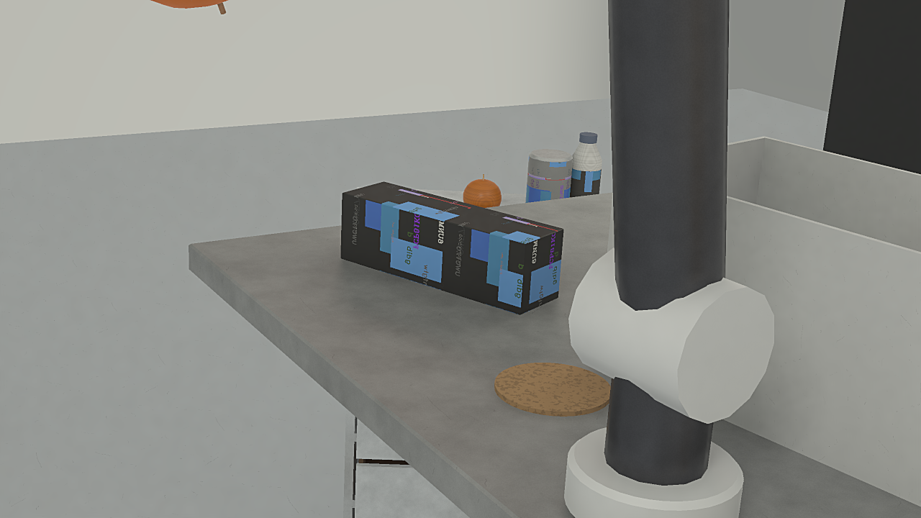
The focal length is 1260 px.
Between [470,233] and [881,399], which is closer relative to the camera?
[881,399]

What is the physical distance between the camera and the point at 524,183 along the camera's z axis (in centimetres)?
496.7

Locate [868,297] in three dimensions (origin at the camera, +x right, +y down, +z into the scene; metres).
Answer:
(0.274, 0.026, 0.848)

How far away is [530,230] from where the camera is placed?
1.16 m

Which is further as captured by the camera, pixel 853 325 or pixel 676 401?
pixel 853 325

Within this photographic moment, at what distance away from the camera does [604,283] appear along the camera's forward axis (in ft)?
2.56

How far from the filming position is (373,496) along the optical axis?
7.100ft

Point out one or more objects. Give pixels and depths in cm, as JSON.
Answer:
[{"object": "box", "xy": [452, 246], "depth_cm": 117.5}]

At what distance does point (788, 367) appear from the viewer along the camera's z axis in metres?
0.91

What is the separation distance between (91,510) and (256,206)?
6.961 feet

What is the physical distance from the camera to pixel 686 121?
696 millimetres

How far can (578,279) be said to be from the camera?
4.091 ft

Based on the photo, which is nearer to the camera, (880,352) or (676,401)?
(676,401)

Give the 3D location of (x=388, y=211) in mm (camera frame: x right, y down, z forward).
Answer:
(-69, -46, 1214)

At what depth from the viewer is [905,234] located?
103.4cm

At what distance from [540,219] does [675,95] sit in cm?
74.7

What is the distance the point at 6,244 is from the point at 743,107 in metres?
4.05
